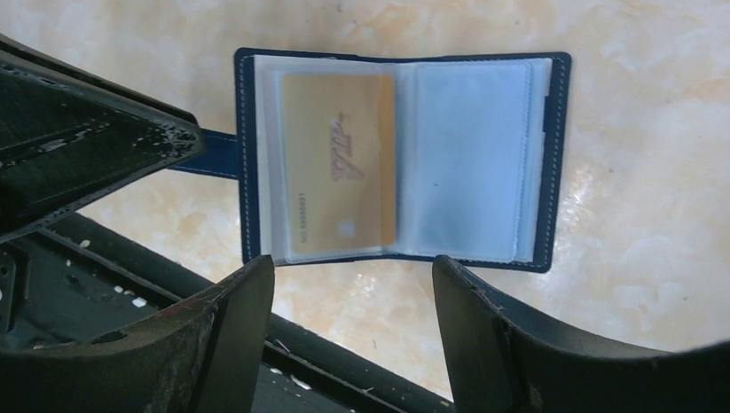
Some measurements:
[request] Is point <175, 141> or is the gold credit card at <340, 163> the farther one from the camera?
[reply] the gold credit card at <340, 163>
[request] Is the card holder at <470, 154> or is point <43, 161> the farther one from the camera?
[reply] the card holder at <470, 154>
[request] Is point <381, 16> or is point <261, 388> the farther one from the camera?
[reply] point <261, 388>
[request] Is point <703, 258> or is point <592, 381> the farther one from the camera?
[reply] point <703, 258>
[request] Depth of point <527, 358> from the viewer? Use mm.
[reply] ~67 mm
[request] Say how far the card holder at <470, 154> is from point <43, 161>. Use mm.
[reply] ~173 mm
